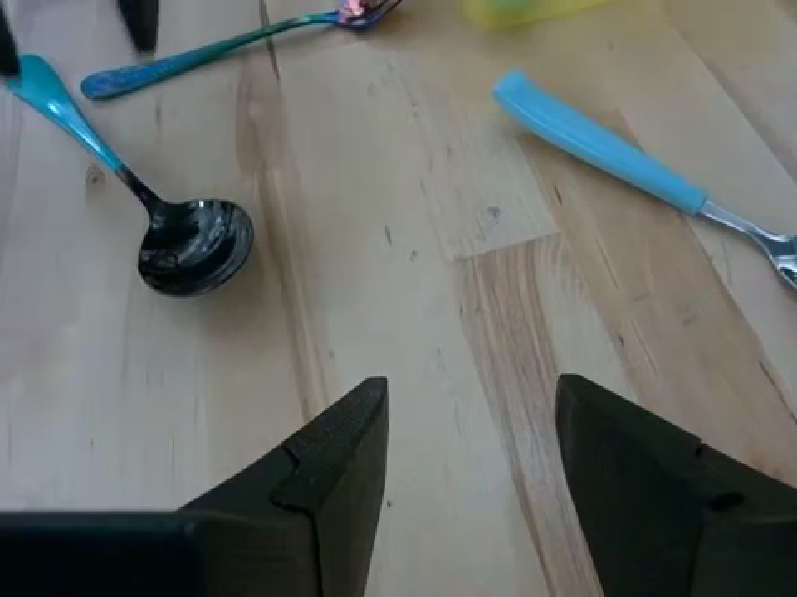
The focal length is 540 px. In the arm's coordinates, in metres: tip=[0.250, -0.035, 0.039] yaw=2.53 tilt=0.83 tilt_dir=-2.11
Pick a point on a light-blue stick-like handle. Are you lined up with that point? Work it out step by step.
Light-blue stick-like handle: pixel (532, 106)
Going straight down, the gripper lands at: (476, 455)
Error right in the image: about 0.027 m
Error up in the image: about 0.125 m
Image right, in the arm's axes = (cos(yaw), sin(yaw)) = (cos(2.53), sin(2.53)) = (-0.819, 0.574)
Image up, in the arm's axes = (-sin(yaw), cos(yaw)) = (-0.574, -0.819)
Move = error right * image right + error up * image up = 0.027 * (-0.819, 0.574) + 0.125 * (-0.574, -0.819) = (-0.094, -0.087) m
Goal = tip + move = (0.250, -0.035) + (-0.094, -0.087) = (0.156, -0.122) m
Distance to move = sqrt((-0.094)^2 + (-0.087)^2) = 0.128 m
Lined up (within 0.02 m)? 0.128 >= 0.02, so no
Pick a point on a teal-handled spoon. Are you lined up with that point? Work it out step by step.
Teal-handled spoon: pixel (108, 83)
Going straight down, the gripper lands at: (476, 455)
Error right in the image: about -0.160 m
Error up in the image: about 0.171 m
Image right, in the arm's axes = (cos(yaw), sin(yaw)) = (cos(2.53), sin(2.53)) = (-0.819, 0.574)
Image up, in the arm's axes = (-sin(yaw), cos(yaw)) = (-0.574, -0.819)
Move = error right * image right + error up * image up = -0.160 * (-0.819, 0.574) + 0.171 * (-0.574, -0.819) = (0.033, -0.232) m
Goal = tip + move = (0.250, -0.035) + (0.033, -0.232) = (0.283, -0.267) m
Distance to move = sqrt(0.033^2 + (-0.232)^2) = 0.234 m
Lined up (within 0.02 m)? 0.234 >= 0.02, so no
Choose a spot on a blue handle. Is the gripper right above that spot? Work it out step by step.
Blue handle: pixel (39, 88)
Going straight down, the gripper lands at: (476, 455)
Error right in the image: about -0.194 m
Error up in the image: about 0.170 m
Image right, in the arm's axes = (cos(yaw), sin(yaw)) = (cos(2.53), sin(2.53)) = (-0.819, 0.574)
Image up, in the arm's axes = (-sin(yaw), cos(yaw)) = (-0.574, -0.819)
Move = error right * image right + error up * image up = -0.194 * (-0.819, 0.574) + 0.170 * (-0.574, -0.819) = (0.061, -0.251) m
Goal = tip + move = (0.250, -0.035) + (0.061, -0.251) = (0.311, -0.286) m
Distance to move = sqrt(0.061^2 + (-0.251)^2) = 0.258 m
Lined up (within 0.02 m)? 0.258 >= 0.02, so no
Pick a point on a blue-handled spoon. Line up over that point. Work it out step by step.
Blue-handled spoon: pixel (200, 231)
Going straight down, the gripper lands at: (476, 455)
Error right in the image: about -0.091 m
Error up in the image: about 0.074 m
Image right, in the arm's axes = (cos(yaw), sin(yaw)) = (cos(2.53), sin(2.53)) = (-0.819, 0.574)
Image up, in the arm's axes = (-sin(yaw), cos(yaw)) = (-0.574, -0.819)
Move = error right * image right + error up * image up = -0.091 * (-0.819, 0.574) + 0.074 * (-0.574, -0.819) = (0.032, -0.113) m
Goal = tip + move = (0.250, -0.035) + (0.032, -0.113) = (0.282, -0.148) m
Distance to move = sqrt(0.032^2 + (-0.113)^2) = 0.117 m
Lined up before moving (within 0.02 m)? 0.117 >= 0.02, so no
